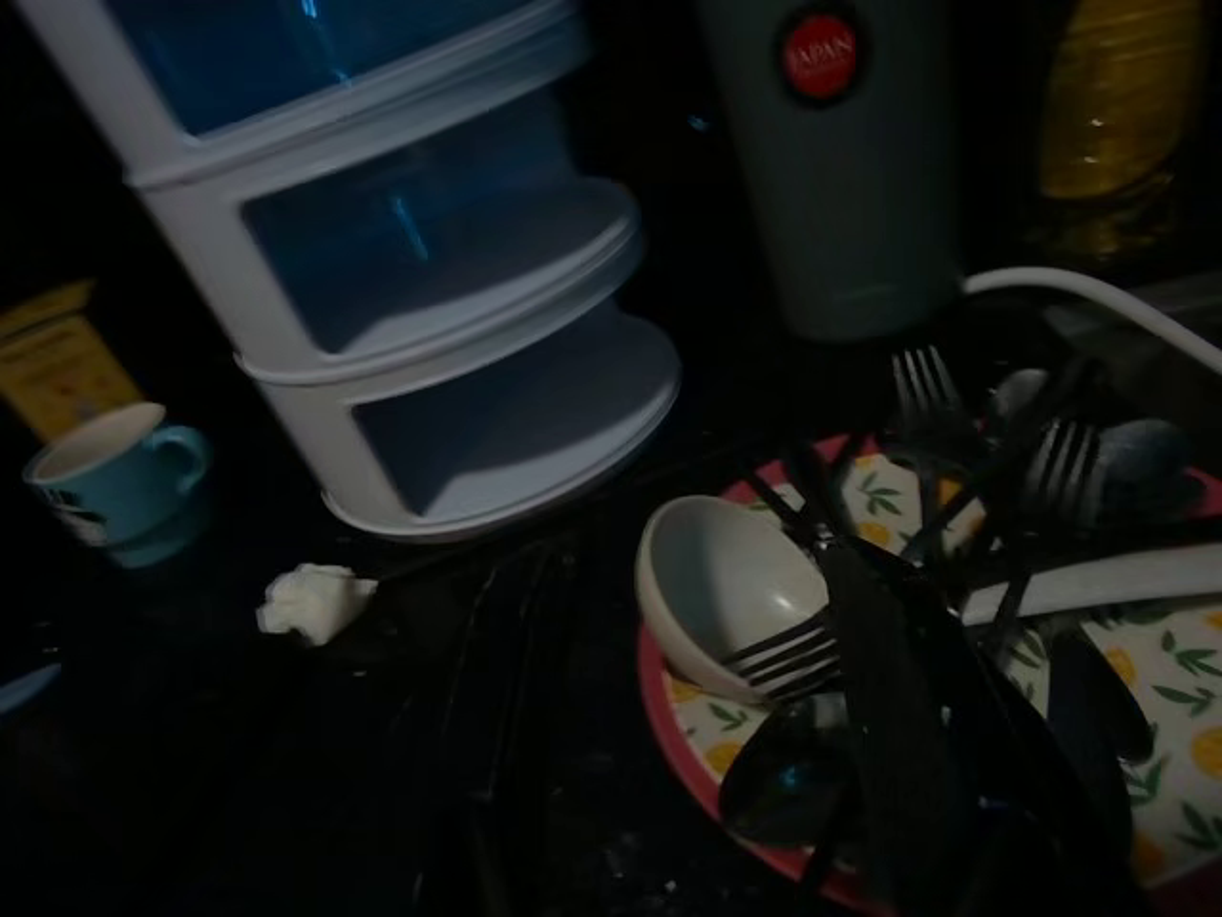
What's the actual width across the blue mug? A rough figure will do.
=> 4 inches
What is the distance between the camera and the blue mug? A rough figure will do.
=> 18 inches
